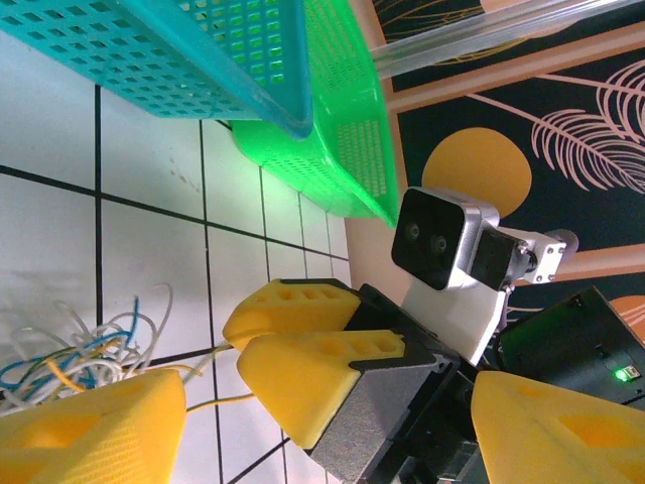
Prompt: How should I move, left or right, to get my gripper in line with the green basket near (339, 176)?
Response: Right

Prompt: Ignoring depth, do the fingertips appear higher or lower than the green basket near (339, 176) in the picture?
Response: Lower

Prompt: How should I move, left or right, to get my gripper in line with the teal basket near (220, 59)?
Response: Left

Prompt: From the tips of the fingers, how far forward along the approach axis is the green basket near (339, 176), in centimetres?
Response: About 29.0 centimetres

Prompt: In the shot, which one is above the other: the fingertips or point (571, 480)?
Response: The fingertips

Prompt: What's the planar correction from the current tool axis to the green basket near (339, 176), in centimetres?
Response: 1.4 centimetres right, 3.6 centimetres down

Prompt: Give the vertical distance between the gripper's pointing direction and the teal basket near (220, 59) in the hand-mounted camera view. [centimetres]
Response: 6.7 centimetres up

